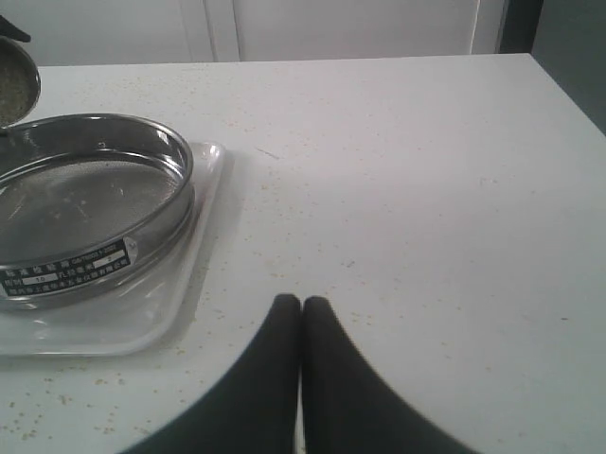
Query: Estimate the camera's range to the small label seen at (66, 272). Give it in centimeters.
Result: 31.8
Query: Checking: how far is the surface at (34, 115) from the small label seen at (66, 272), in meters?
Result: 0.362
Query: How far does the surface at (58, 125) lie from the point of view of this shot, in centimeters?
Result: 46.0
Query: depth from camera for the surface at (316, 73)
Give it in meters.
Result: 0.658
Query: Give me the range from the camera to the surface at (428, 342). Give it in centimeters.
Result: 30.6
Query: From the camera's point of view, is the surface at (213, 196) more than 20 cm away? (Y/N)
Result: Y
